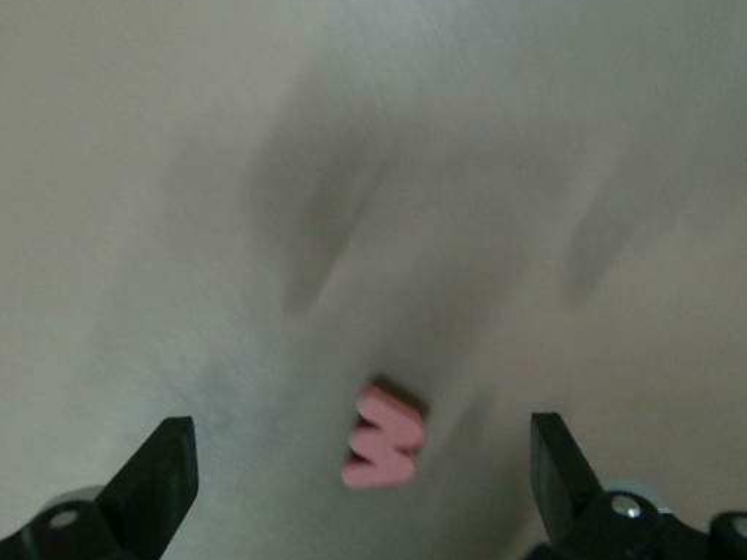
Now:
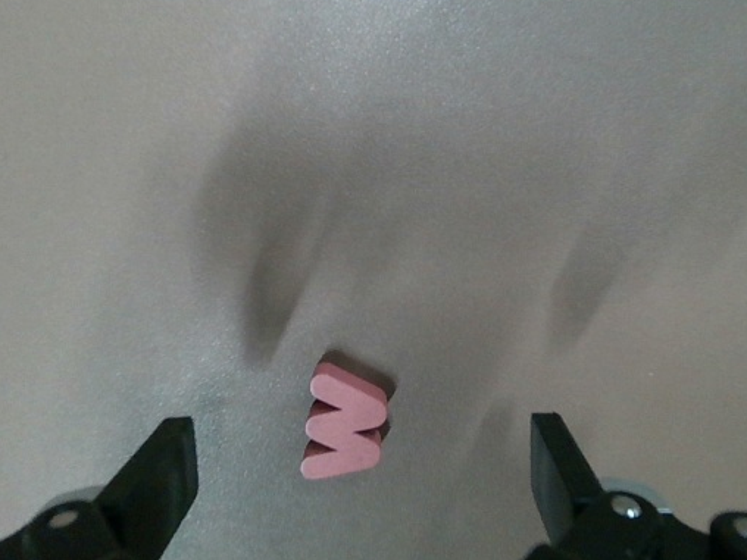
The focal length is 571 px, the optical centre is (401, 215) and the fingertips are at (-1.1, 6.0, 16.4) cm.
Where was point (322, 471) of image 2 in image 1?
[361, 480]
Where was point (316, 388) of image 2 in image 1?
[363, 407]
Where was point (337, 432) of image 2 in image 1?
[377, 448]
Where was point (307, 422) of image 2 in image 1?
[351, 434]
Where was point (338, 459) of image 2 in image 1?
[376, 471]
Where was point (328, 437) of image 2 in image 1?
[369, 450]
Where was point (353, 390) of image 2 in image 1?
[394, 412]
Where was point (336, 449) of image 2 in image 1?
[374, 462]
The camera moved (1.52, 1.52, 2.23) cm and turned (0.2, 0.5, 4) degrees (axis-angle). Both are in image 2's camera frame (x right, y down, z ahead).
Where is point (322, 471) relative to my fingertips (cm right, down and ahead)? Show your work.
Same point in image 1: (361, 480)
Lens distortion: small
With the camera's turn undone = (361, 480) rotated by (-0.2, -0.5, -4) degrees = (375, 485)
Parallax in x = 375 − 322 = 53 px
Pixels from centre = 375 − 401 = -26 px
Depth = (focal length × move right − pixels from centre × move ahead) ÷ parallax = (571 × 1.52 − (-26) × 2.23) ÷ 53 = (867.92 − (-57.98)) ÷ 53 = 925.9 ÷ 53 = 17.5 cm
Right of the camera = (x − centre x) × depth ÷ focal length = (322 − 401) × 17.5 ÷ 571 = -2.4 cm
Down from the camera = (y − centre y) × depth ÷ focal length = (471 − 215) × 17.5 ÷ 571 = 7.8 cm
From the fingertips = (right, down, depth) − fingertips = (-2.4, 7.8, 17.5) − (-1.1, 6.0, 16.4) = (-1.3, 1.8, 1.1) cm
Would closing now pinch that exact spot? no
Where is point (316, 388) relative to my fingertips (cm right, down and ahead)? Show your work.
Same point in image 1: (363, 407)
Lens distortion: small
With the camera's turn undone = (363, 407) rotated by (-0.2, -0.5, -4) degrees = (372, 412)
Parallax in x = 372 − 316 = 56 px
Pixels from centre = 372 − 401 = -29 px
Depth = (focal length × move right − pixels from centre × move ahead) ÷ parallax = (571 × 1.52 − (-29) × 2.23) ÷ 56 = (867.92 − (-64.67)) ÷ 56 = 932.59 ÷ 56 = 16.7 cm
Right of the camera = (x − centre x) × depth ÷ focal length = (316 − 401) × 16.7 ÷ 571 = -2.5 cm
Down from the camera = (y − centre y) × depth ÷ focal length = (388 − 215) × 16.7 ÷ 571 = 5.1 cm
From the fingertips = (right, down, depth) − fingertips = (-2.5, 5.1, 16.7) − (-1.1, 6.0, 16.4) = (-1.4, -0.9, 0.3) cm
Would closing now pinch that exact spot? yes
